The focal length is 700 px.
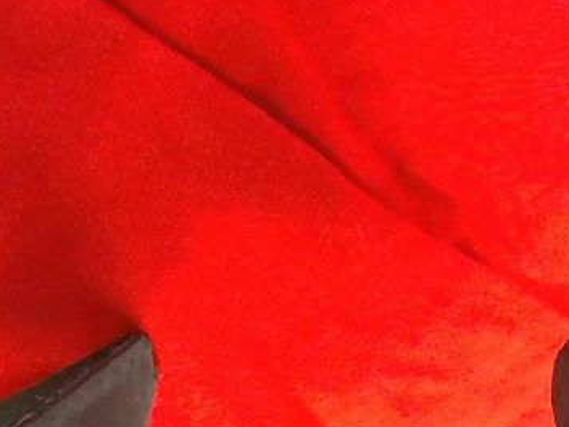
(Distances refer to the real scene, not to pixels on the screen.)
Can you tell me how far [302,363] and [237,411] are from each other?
0.065ft

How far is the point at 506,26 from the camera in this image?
0.147m

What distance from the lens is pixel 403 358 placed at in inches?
7.11

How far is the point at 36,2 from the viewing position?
4.62 inches

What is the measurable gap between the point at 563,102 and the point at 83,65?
10.6 cm

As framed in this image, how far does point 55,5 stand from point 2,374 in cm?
7.5

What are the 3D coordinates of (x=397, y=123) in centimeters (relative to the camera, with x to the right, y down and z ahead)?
(2.4, -1.9, 14.8)

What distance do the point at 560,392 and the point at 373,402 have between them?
6.0 cm

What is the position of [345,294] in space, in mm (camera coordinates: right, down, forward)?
(15, 19, 165)

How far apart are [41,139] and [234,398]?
7.8 centimetres

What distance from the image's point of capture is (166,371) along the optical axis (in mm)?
159

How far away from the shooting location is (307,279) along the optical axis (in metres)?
0.160

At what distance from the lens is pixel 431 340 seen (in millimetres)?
181

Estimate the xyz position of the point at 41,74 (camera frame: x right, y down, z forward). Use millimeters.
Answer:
(-40, -23, 122)

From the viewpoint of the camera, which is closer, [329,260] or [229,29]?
[229,29]

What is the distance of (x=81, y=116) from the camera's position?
127 mm

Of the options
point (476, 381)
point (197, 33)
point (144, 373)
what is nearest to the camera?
point (197, 33)

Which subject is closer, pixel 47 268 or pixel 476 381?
pixel 47 268

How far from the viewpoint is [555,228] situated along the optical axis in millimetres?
178

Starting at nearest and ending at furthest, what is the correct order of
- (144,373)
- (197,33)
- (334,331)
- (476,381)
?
1. (197,33)
2. (144,373)
3. (334,331)
4. (476,381)

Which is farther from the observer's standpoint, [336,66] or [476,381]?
[476,381]

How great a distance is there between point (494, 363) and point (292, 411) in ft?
0.199

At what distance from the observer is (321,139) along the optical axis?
0.144 metres
